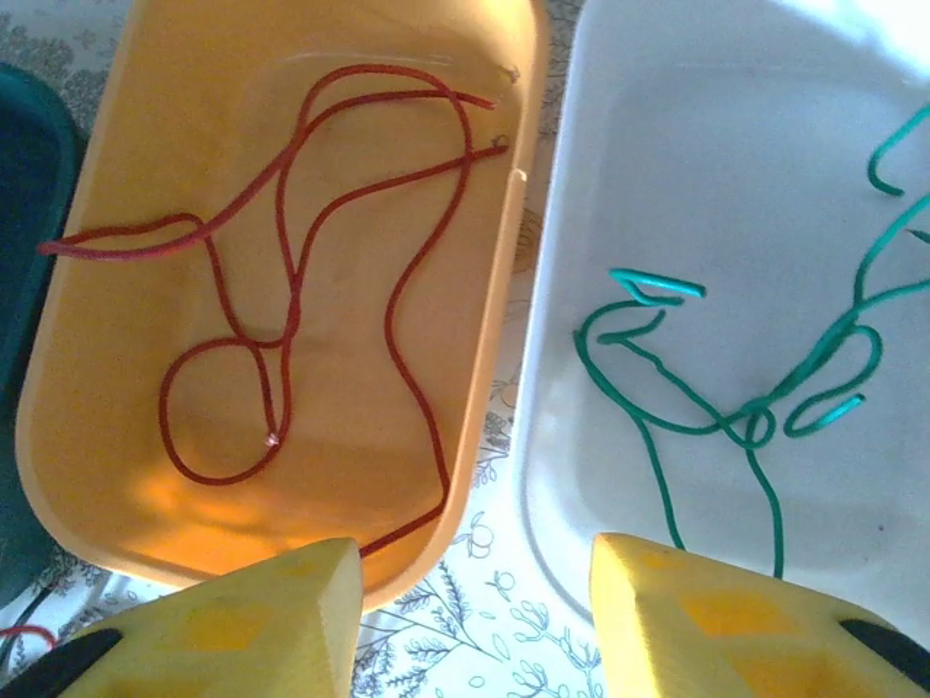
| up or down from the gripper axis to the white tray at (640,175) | up |
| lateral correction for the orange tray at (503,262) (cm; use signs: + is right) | +1.1 |
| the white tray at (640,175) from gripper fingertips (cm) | 20.1 |
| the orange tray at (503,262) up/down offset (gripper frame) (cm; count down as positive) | -1.9 |
